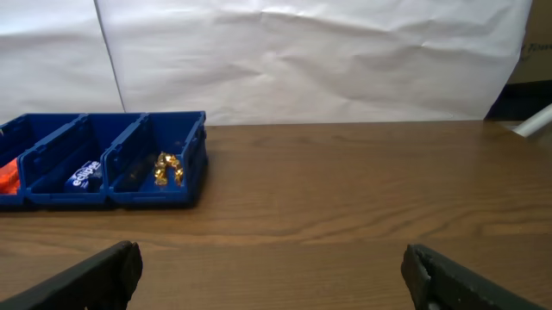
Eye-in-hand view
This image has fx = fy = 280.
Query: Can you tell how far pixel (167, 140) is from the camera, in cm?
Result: roughly 48.3 cm
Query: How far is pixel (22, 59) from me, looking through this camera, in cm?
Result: roughly 52.6 cm
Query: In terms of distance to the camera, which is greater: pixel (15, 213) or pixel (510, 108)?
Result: pixel (510, 108)
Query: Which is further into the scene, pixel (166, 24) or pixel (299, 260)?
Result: pixel (166, 24)
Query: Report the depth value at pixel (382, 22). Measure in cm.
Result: roughly 52.4 cm
